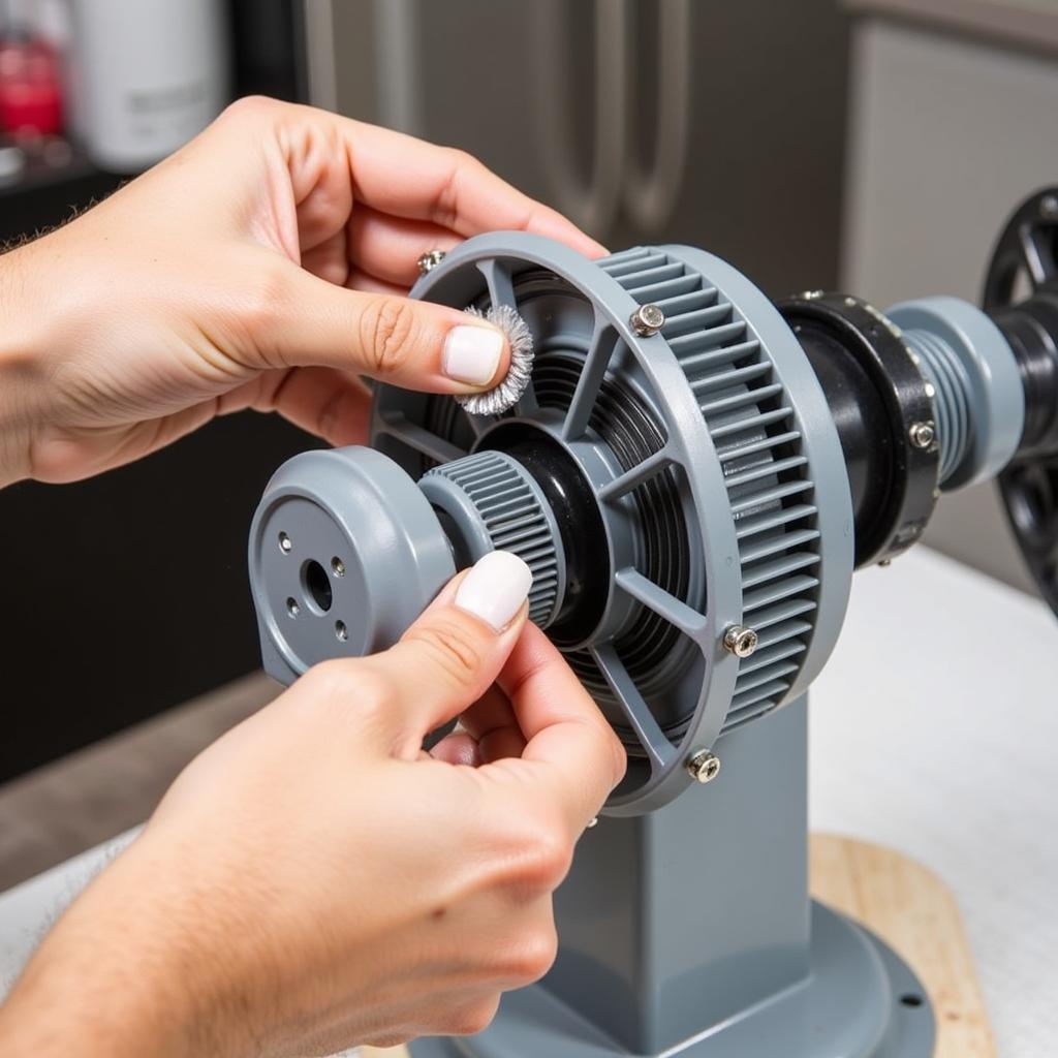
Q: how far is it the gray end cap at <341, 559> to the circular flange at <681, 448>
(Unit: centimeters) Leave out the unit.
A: 8.4
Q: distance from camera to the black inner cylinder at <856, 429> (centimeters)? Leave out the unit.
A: 62.4
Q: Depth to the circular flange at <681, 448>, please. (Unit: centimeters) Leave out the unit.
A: 55.1
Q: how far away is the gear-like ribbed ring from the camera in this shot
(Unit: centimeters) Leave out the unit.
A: 57.9
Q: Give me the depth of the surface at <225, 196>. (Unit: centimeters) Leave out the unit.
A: 67.1
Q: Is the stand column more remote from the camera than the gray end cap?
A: Yep
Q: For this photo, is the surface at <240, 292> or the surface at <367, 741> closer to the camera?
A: surface at <367, 741>
